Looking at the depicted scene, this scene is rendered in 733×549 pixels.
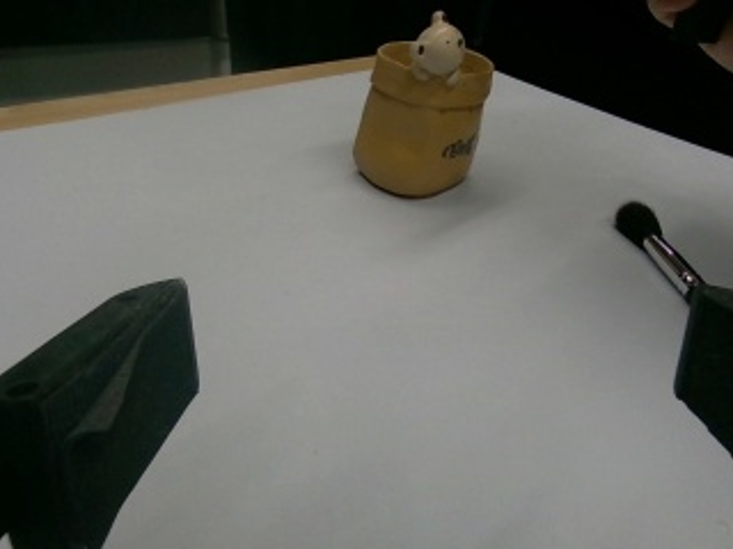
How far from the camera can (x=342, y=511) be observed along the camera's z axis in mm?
159

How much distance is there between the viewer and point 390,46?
1.028ft

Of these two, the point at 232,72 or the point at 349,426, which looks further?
the point at 232,72

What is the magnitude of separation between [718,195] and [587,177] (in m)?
0.11

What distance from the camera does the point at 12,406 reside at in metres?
0.06

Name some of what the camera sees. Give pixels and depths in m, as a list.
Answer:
- pot [424, 126]: 0.291 m

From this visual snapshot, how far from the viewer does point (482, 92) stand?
30.0cm

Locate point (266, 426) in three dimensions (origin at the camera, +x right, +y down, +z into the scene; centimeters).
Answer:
(-3.6, 5.5, 18.1)

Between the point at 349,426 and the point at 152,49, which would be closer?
the point at 349,426

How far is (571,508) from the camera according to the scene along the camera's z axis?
167 mm

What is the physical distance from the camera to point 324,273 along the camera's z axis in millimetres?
254

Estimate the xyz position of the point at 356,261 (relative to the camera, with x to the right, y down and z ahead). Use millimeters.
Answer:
(-5, -7, 264)

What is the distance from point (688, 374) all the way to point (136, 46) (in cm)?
181.8

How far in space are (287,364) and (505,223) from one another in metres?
0.17

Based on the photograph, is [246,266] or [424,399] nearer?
[424,399]

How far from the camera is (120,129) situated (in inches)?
14.13

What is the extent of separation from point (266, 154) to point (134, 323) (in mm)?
297

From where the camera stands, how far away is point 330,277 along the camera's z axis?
251mm
